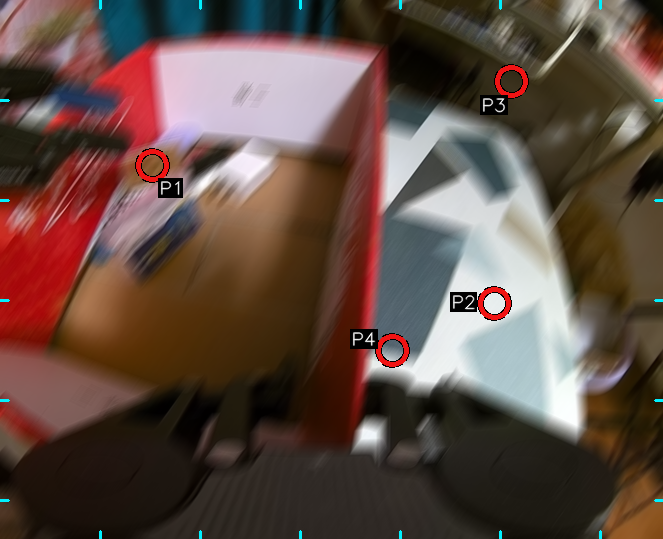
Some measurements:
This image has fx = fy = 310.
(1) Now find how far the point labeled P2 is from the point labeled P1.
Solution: 31.8 centimeters
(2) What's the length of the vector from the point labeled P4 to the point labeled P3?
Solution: 111.6 centimeters
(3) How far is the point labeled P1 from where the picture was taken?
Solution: 22.2 centimeters
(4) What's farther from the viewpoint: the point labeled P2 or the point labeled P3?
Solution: The point labeled P3
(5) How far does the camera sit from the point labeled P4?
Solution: 21.0 centimeters
